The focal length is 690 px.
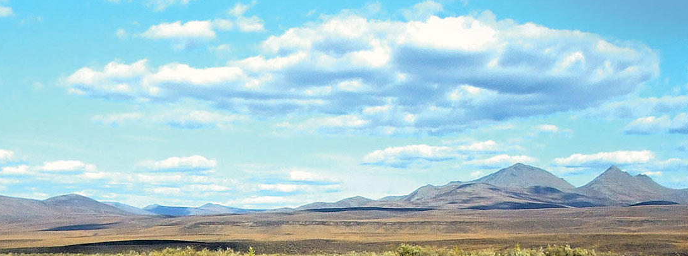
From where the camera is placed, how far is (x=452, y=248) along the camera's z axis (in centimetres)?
6986

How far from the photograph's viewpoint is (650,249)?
83110mm

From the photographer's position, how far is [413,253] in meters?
61.0

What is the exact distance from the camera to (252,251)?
54475mm

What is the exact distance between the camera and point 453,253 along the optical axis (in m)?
63.1

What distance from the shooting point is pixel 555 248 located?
212ft

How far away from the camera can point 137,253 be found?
76.1 metres
